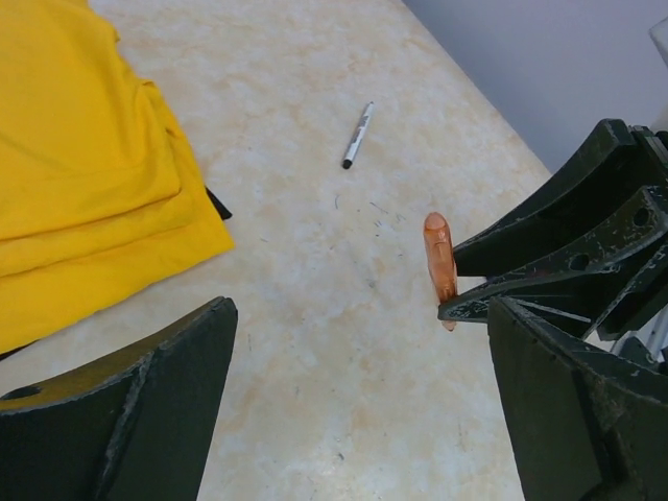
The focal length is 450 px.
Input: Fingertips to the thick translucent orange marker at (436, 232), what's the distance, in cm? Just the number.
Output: 7.9
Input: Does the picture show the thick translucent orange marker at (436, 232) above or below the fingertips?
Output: above
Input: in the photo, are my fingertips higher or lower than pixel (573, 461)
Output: higher
